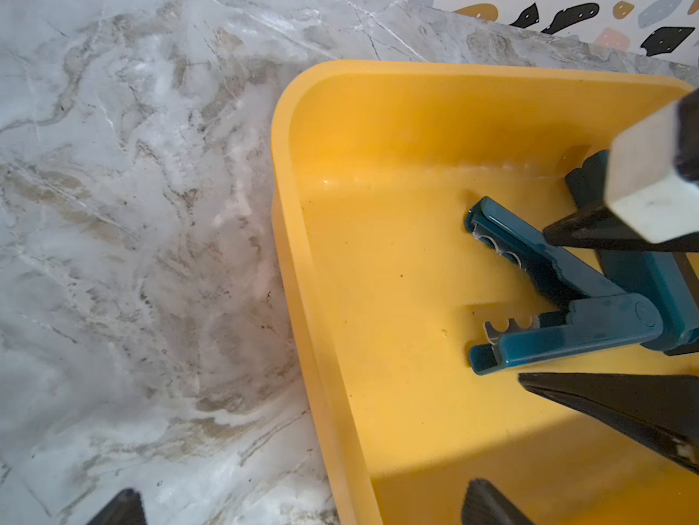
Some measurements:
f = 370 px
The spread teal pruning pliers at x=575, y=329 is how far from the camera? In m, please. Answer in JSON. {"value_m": 0.217}
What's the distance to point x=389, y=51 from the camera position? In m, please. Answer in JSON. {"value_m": 0.316}
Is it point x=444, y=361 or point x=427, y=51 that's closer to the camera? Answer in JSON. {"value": "point x=444, y=361"}
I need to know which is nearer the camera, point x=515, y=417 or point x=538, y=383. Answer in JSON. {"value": "point x=538, y=383"}
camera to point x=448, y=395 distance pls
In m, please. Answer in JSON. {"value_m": 0.216}
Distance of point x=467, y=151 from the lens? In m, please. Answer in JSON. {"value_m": 0.268}
